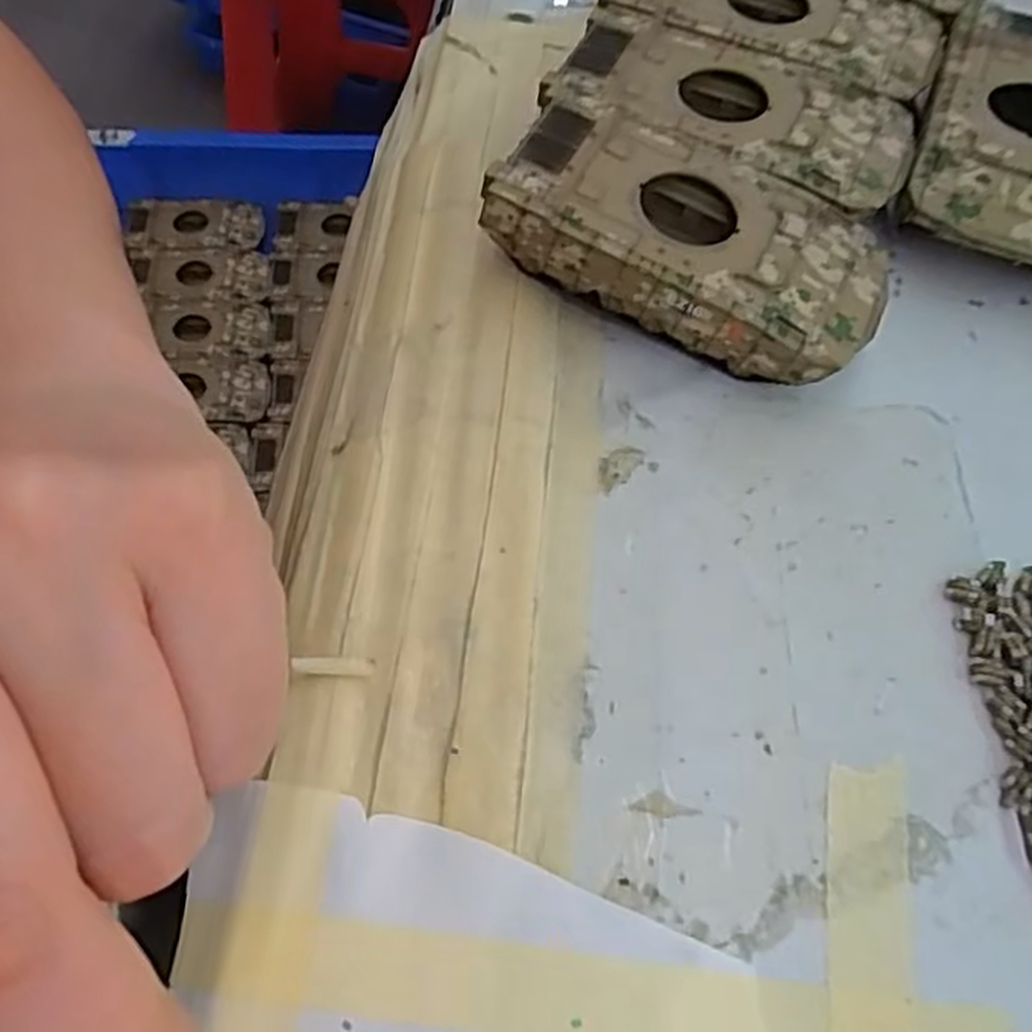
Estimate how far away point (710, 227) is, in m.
0.21
